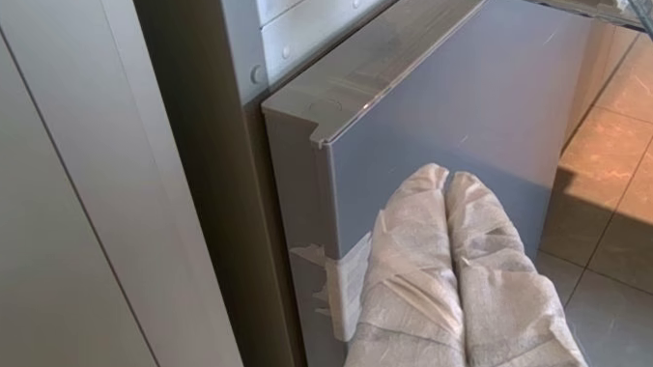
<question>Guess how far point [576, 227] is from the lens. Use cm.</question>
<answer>134</answer>
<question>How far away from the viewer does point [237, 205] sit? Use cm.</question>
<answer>41</answer>
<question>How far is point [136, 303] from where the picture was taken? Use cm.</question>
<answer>37</answer>
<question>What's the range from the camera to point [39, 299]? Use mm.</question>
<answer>311</answer>
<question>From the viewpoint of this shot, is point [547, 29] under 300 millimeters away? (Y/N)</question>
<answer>N</answer>
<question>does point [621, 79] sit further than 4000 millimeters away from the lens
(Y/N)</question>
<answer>N</answer>
